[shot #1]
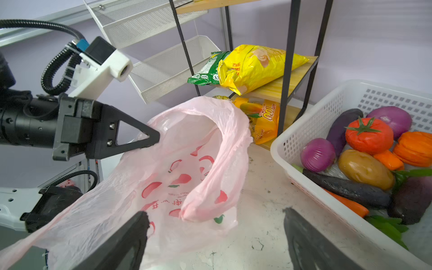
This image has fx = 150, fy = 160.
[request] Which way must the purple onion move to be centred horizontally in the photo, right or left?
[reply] left
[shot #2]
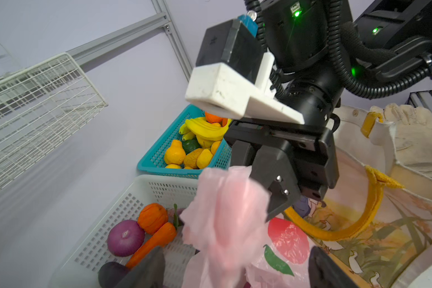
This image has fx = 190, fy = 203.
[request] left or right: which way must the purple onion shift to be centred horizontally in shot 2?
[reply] right
